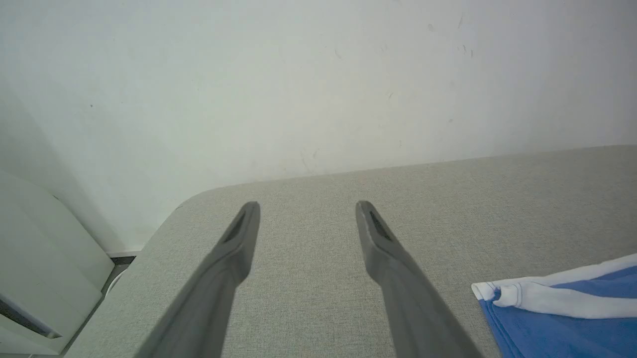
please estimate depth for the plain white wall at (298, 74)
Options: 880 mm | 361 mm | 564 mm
564 mm
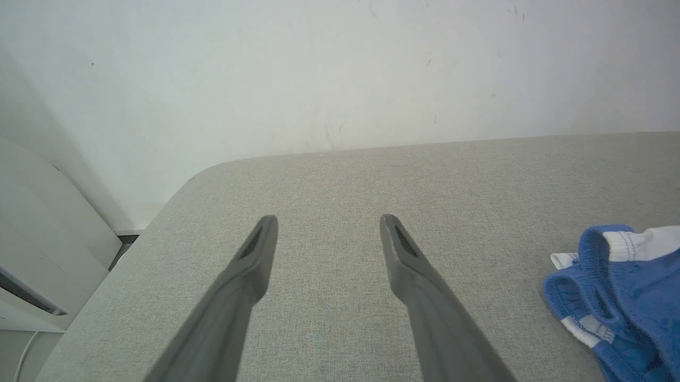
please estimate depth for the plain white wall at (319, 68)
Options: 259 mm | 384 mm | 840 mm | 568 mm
568 mm
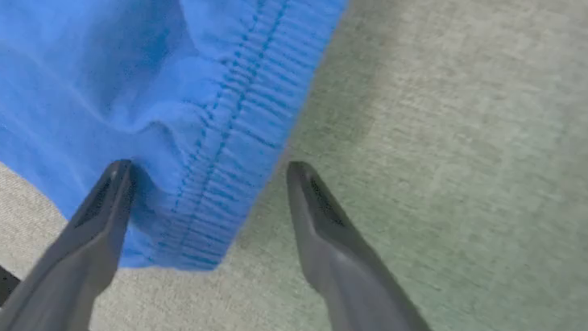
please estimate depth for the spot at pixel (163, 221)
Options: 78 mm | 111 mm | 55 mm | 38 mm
111 mm
